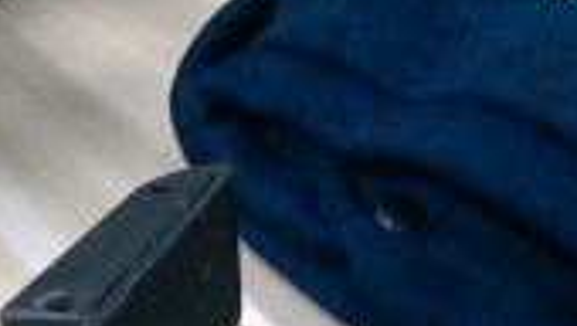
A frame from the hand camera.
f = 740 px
Say how far the spot at pixel (79, 144) is from the spot at pixel (1, 273).
1: 11.1 centimetres
2: 1.2 centimetres
3: 2.5 centimetres
4: 5.3 centimetres
4
How far is the spot at pixel (527, 236) located from the spot at pixel (473, 134)?
1: 2.9 centimetres
2: 6.2 centimetres
1
What distance separates the spot at pixel (1, 273) from the camera?
1: 247.7 centimetres
2: 114.8 centimetres
3: 24.7 centimetres
4: 53.2 centimetres
3
Give me the range from the camera to the spot at pixel (527, 236).
1: 30.9 centimetres
2: 14.7 centimetres
2
Which sits closer to the camera, the spot at pixel (1, 59) or the spot at pixel (79, 144), in this frame?
1: the spot at pixel (79, 144)
2: the spot at pixel (1, 59)
1
Estimate how far from the lens the spot at pixel (62, 69) is.
1: 6.8 centimetres
2: 31.2 centimetres
3: 3.2 centimetres
4: 14.6 centimetres
2
